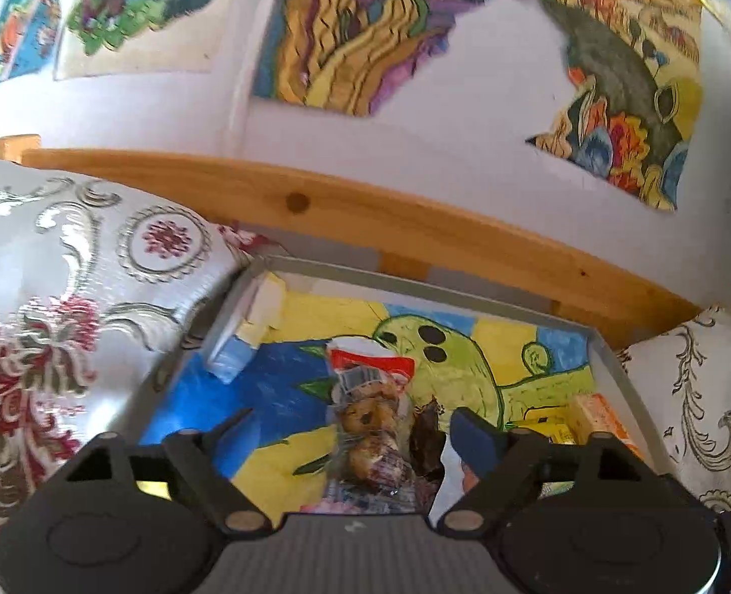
How far is the point at (233,390) from me, looking through this camera? 21.8cm
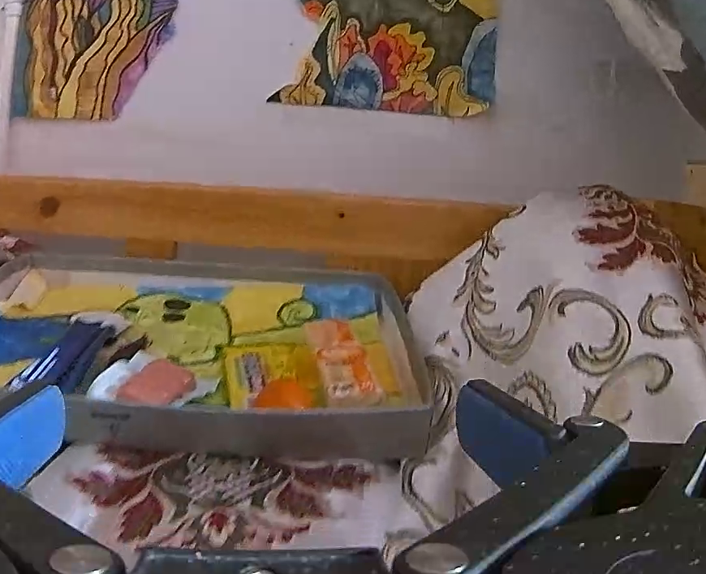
How far is the point at (205,138) from me, looking through this camera? 59.6cm
